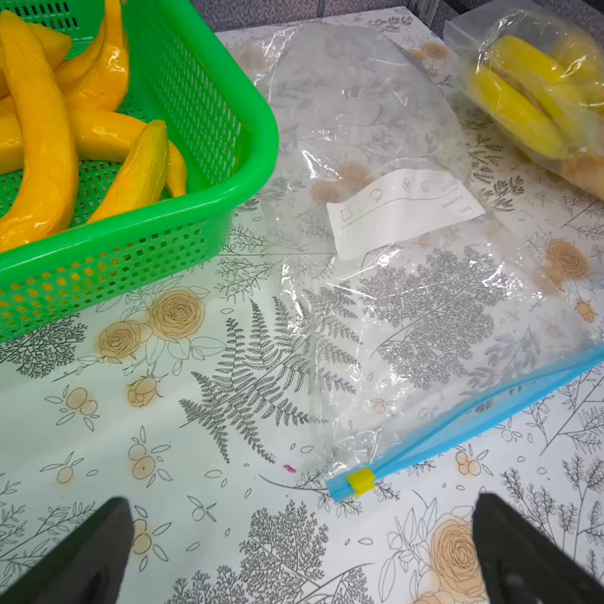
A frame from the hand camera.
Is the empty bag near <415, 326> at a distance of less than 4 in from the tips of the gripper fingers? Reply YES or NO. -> NO
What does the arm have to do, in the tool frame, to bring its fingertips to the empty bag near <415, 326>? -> right 3.7 in; down 2.0 in; forward 7.4 in
